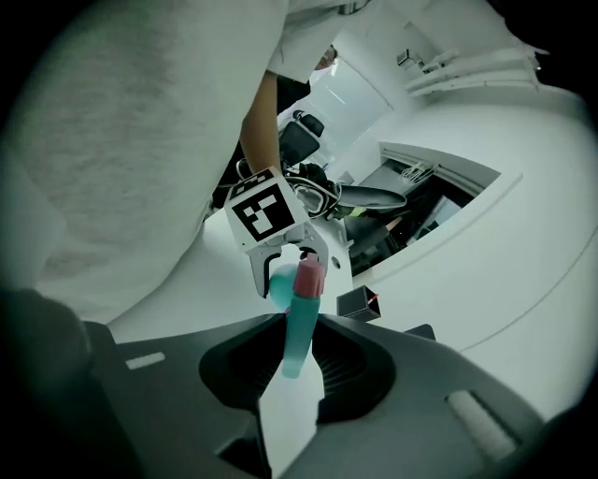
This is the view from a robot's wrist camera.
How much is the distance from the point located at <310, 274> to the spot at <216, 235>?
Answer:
31.1 cm
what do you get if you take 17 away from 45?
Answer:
45 minus 17 is 28.
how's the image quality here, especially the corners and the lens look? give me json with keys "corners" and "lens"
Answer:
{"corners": "dark", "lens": "wide fisheye with curved distortion"}
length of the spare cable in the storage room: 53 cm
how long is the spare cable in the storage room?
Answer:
53 cm
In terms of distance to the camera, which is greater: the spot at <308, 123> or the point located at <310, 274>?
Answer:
the spot at <308, 123>
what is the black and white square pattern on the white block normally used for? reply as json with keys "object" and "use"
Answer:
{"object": "fiducial marker", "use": "letting a camera track position and orientation"}
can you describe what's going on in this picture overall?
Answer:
it's a wide fisheye view of an indoor space with white walls, looking past a dark gripper that has a teal and pink object between its jaws. another gripper-like device with a black and white square marker on it is right by the object, and an arm is visible behind it. there's also a big pale shape on the left and a recessed opening with assorted items on the right.
